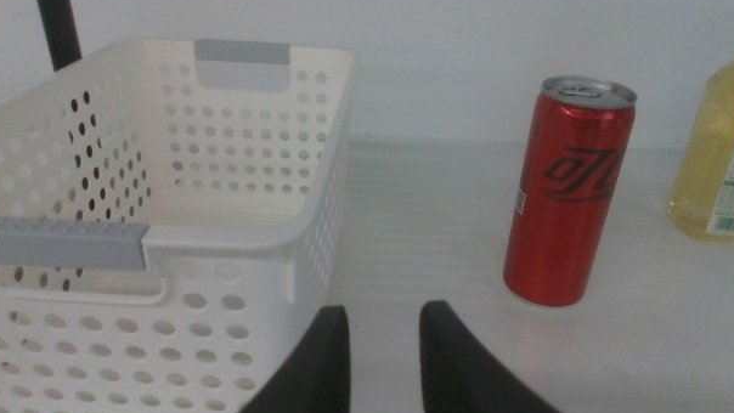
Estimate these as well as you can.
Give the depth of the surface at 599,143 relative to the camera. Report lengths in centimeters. It's roughly 30.4 cm from the lens.
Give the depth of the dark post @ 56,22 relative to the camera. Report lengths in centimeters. It's roughly 39.7 cm from the lens.
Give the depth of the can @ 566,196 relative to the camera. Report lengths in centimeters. It's roughly 32.3 cm from the lens.
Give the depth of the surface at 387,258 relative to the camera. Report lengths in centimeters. It's roughly 42.8 cm from the lens.
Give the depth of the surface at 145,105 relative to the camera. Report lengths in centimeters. It's roughly 43.8 cm from the lens.
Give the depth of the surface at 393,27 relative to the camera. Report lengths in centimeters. It's roughly 58.0 cm from the lens.
